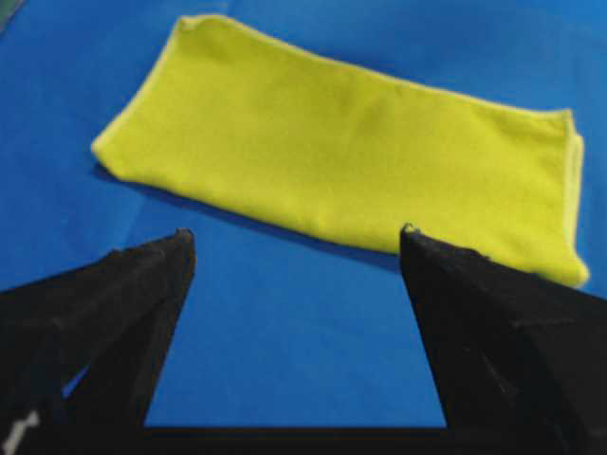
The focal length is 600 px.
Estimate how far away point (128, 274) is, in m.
0.120
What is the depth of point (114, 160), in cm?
37.5
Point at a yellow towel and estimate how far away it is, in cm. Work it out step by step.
Location: (251, 125)
Opposite edges: (138, 91), (577, 210)
Size in the image = √((577 - 138)² + (210 - 91)²) = 455 px
Real size ≈ 29.2 cm
Distance from the camera = focal length · real size / size in the image = 600 · 29.2 / 455 = 38.5 cm
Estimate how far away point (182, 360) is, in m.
0.316
